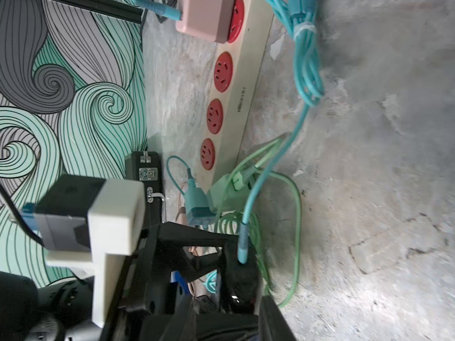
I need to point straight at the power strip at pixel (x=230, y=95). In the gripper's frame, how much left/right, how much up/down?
0.5 centimetres to the right; 5.6 centimetres up
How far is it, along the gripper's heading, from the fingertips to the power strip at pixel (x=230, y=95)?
Around 18.3 centimetres
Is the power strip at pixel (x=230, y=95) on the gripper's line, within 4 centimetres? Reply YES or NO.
NO
